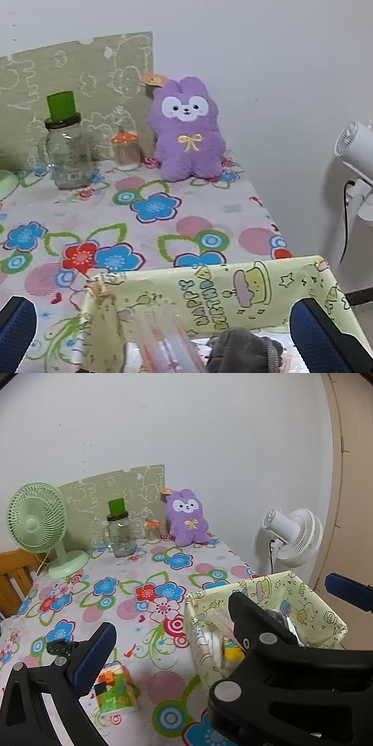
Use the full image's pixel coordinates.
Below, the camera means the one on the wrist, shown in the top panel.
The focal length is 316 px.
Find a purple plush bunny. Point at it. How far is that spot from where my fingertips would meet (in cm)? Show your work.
Where the fingertips would meet: at (164, 298), depth ≈ 12.9 cm
Purple plush bunny: at (187, 127), depth ≈ 57.3 cm
Ahead = object depth − fingertip depth = 57.3 − 12.9 = 44.4 cm
Right of the fingertips ≈ 4.7 cm
Down from the fingertips ≈ -19.5 cm
Straight-line distance = √(ahead² + right² + down²) = √(44.4² + 4.7² + (-19.5)²) = 48.7 cm
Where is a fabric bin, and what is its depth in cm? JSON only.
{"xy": [215, 286], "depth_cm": 24.8}
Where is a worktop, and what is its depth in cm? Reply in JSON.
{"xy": [83, 218], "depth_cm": 50.7}
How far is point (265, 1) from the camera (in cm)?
54.7
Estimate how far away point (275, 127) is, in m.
0.70
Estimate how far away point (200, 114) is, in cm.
58.0
